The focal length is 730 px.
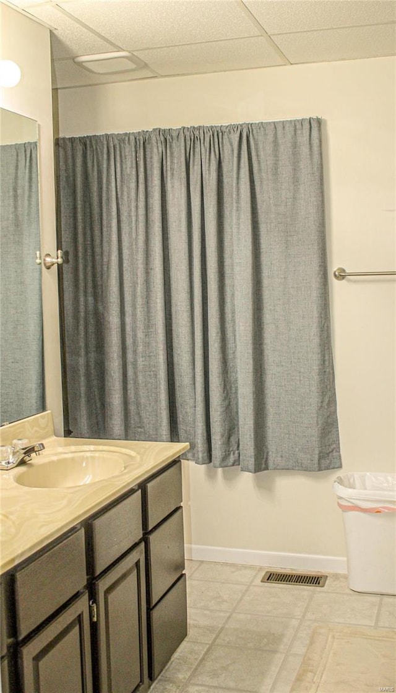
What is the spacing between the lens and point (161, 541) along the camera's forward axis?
2.38m

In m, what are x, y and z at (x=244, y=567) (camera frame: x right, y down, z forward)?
(0.22, 1.04, 3.43)

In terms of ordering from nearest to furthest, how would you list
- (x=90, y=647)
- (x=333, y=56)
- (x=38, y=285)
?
(x=90, y=647)
(x=38, y=285)
(x=333, y=56)

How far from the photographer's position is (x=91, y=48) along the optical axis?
289cm

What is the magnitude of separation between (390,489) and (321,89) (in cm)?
179

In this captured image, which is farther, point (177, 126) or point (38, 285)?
point (177, 126)

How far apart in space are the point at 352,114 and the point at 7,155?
157 cm

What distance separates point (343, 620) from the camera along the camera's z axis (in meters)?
2.85

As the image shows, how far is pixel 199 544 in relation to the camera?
3545 millimetres

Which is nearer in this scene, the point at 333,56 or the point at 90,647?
the point at 90,647

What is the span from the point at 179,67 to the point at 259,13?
71 cm

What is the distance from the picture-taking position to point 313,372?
3.23m

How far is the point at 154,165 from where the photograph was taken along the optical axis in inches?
132

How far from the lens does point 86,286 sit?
3479mm

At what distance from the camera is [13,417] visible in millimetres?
2465

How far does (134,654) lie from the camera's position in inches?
85.4

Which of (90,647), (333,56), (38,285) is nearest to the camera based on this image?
(90,647)

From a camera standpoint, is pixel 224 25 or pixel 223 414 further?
pixel 223 414

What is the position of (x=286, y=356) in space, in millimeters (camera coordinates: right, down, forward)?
(400, 46, 3275)

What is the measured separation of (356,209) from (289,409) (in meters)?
0.93

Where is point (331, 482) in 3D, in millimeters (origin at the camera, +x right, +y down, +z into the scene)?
(609, 621, 3326)

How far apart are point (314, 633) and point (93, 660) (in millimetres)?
1099

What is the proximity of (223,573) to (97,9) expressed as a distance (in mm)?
2413
